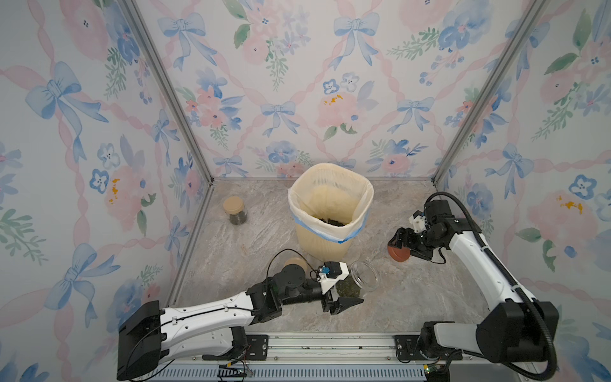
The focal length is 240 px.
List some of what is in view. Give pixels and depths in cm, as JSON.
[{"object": "translucent bin liner blue band", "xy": [331, 205], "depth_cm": 99.7}]
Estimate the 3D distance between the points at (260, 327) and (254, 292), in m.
0.314
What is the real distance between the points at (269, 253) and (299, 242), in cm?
13.3
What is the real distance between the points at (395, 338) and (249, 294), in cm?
52.3
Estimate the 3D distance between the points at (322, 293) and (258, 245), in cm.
47.2
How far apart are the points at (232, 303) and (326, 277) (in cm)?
21.6
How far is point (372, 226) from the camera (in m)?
1.057
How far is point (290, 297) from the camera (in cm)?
55.4
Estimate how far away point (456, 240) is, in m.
0.555
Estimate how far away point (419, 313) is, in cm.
83.1
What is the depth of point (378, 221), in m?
1.075
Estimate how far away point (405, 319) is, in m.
0.816
